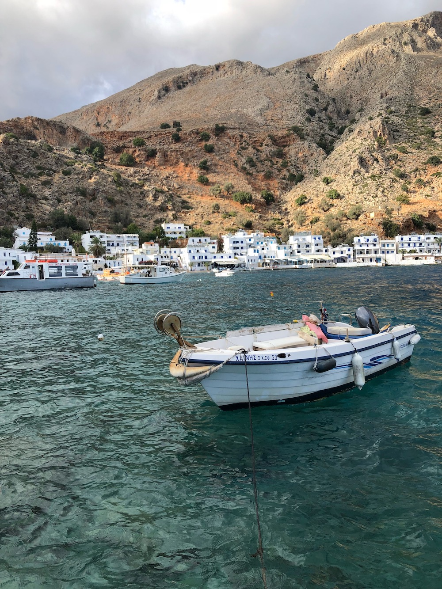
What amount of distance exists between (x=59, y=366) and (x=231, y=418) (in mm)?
7999

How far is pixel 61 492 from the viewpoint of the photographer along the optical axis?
254 inches

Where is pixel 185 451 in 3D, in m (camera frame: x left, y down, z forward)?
(0.72, 3.19, 7.66)

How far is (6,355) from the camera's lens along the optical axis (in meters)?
16.1

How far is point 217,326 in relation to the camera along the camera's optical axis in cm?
2067

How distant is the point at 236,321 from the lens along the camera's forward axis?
72.7 feet

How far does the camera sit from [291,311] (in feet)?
82.6

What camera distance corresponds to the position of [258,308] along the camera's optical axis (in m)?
27.6

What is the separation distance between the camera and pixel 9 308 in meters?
32.7

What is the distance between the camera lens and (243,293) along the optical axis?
39625mm

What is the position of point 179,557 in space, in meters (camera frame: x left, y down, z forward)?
(0.55, 3.48, 5.00)

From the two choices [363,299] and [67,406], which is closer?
[67,406]

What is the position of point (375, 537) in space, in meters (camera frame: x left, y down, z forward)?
(-2.15, 3.38, 5.25)

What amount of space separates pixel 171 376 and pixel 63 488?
615cm

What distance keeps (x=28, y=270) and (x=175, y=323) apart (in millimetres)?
48875

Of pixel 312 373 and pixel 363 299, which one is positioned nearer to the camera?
pixel 312 373

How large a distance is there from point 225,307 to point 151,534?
77.6 feet

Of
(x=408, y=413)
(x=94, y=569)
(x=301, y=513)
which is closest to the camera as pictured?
(x=94, y=569)

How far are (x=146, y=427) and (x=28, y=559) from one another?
3.94 m

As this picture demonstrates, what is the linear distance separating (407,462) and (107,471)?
5.60 metres

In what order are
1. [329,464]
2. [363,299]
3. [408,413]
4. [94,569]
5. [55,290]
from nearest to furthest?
[94,569]
[329,464]
[408,413]
[363,299]
[55,290]

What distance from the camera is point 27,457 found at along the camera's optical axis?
757cm

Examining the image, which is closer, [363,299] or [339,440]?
[339,440]
